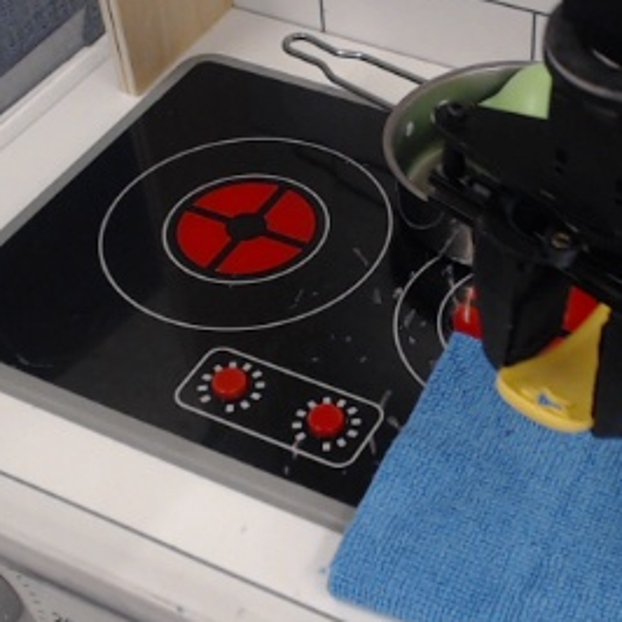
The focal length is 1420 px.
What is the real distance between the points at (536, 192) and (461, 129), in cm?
2.8
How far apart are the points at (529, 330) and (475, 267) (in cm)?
3.1
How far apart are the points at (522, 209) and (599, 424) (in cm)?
6.0
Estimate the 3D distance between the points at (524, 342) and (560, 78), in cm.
10.4
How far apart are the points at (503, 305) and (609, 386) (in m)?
0.034
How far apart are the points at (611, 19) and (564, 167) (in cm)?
4.3
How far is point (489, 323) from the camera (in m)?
0.372
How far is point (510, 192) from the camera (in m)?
0.351
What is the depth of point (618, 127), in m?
0.305
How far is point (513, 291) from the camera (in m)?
0.360
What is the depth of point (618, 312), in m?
0.335
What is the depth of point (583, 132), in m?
0.313
